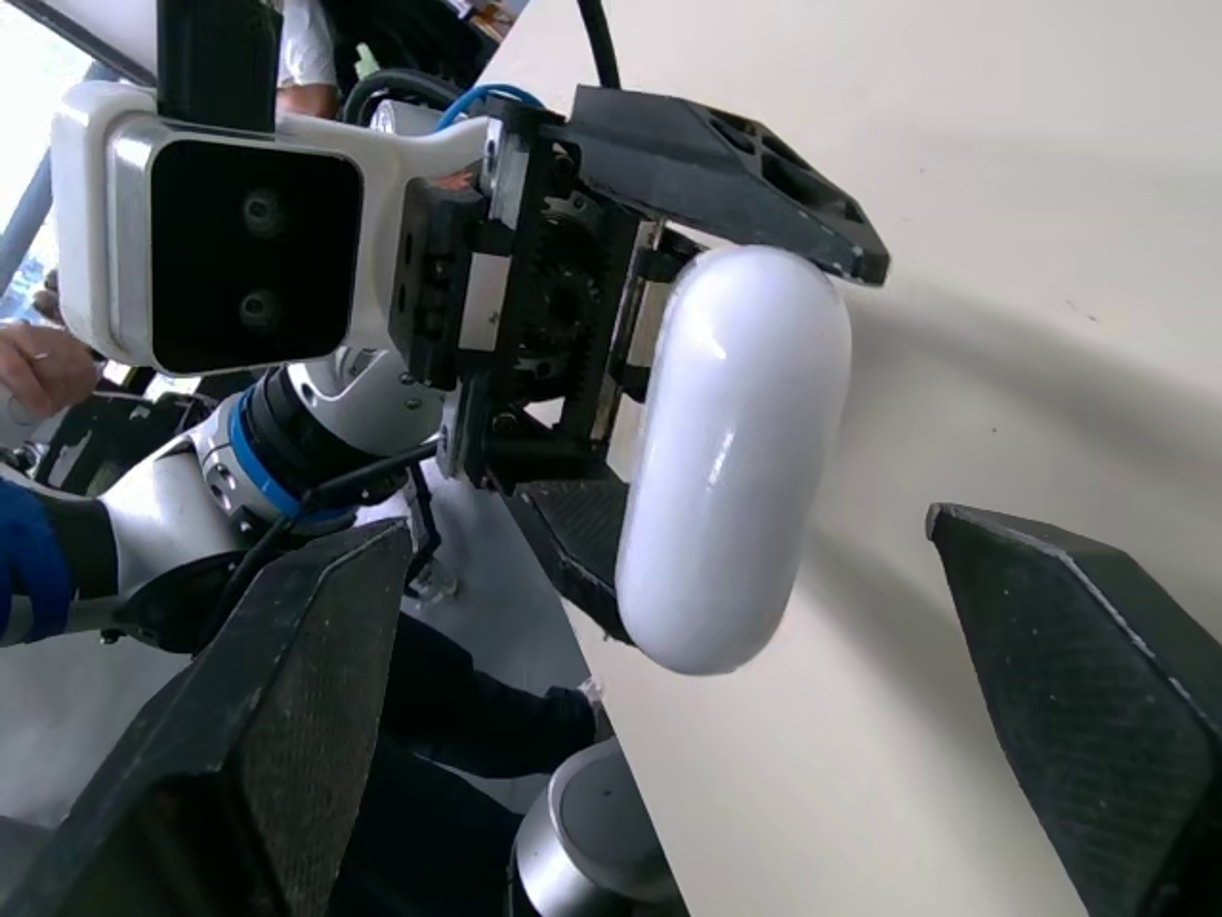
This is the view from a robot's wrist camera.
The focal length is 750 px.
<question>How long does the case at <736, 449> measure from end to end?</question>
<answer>The length of the case at <736, 449> is about 4.9 cm.</answer>
